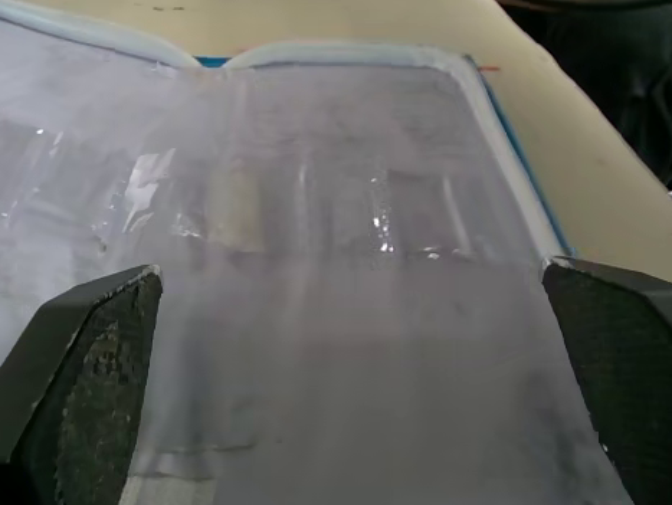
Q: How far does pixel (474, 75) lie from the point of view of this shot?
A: Close to 186 mm.
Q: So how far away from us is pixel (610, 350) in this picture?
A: 83 mm.
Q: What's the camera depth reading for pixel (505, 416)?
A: Depth: 101 mm.
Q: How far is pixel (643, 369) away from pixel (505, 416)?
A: Roughly 31 mm.
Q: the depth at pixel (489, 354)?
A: Estimated at 111 mm.
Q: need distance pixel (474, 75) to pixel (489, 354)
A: Roughly 109 mm in a straight line.
